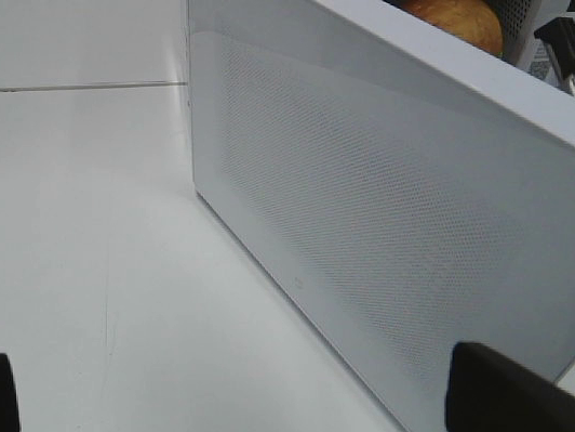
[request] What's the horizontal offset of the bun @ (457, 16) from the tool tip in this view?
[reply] The lateral offset of the bun @ (457, 16) from the gripper fingertips is 19.1 cm to the right.
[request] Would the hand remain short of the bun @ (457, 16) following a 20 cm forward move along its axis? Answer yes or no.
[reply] Yes
